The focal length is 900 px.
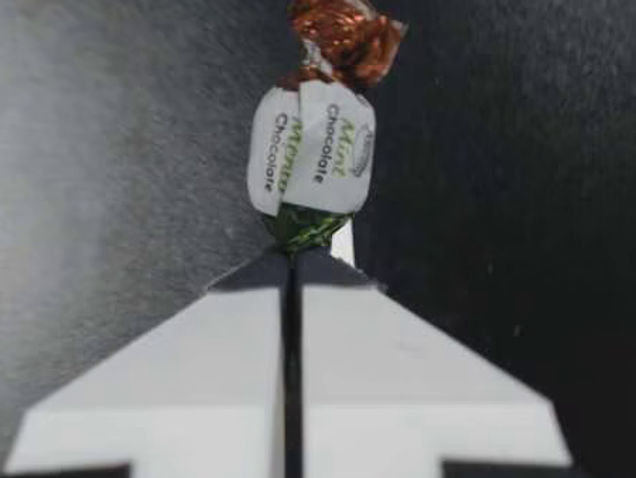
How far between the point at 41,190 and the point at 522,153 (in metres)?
0.15

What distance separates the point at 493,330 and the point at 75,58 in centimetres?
16.1

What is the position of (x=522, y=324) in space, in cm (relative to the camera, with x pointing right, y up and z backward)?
(6.4, -2.7, -28.6)

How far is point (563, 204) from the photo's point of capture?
0.29 m

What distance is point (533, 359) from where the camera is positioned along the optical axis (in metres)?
0.28

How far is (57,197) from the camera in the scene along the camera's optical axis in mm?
291

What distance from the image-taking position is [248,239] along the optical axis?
288 mm

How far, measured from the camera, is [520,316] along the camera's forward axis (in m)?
0.29

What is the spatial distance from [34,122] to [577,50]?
0.17 metres

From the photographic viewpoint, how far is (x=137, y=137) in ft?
0.96

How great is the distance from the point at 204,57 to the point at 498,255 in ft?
0.37

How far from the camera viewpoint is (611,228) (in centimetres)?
28.7

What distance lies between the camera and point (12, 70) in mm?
294

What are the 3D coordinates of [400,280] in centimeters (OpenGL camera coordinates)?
(2.6, -1.3, -28.7)

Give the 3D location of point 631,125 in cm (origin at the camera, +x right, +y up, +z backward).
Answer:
(9.8, 3.6, -28.9)

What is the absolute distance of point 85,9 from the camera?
0.29 metres

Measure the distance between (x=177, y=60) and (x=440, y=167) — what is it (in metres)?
0.09

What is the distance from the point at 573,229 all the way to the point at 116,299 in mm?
147
